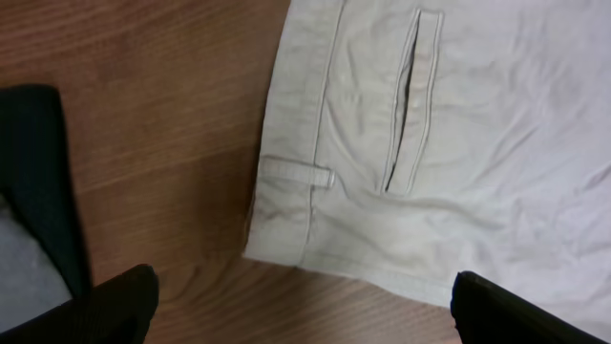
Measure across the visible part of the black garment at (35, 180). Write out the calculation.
True span ≈ 14.0 cm
Endpoints: (19, 86), (49, 256)
Apparent span = √((49 − 19)² + (256 − 86)²) = 173 px
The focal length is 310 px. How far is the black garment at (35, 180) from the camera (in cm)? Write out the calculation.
Distance from the camera = focal length × true span / apparent span = 310 × 14.0 / 173 = 25.1 cm
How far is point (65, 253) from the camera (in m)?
0.251
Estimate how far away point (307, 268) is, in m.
0.273
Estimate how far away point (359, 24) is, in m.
0.262
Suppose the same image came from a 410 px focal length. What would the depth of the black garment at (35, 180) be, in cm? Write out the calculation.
Distance from the camera = focal length × true span / apparent span = 410 × 14.0 / 173 = 33.2 cm
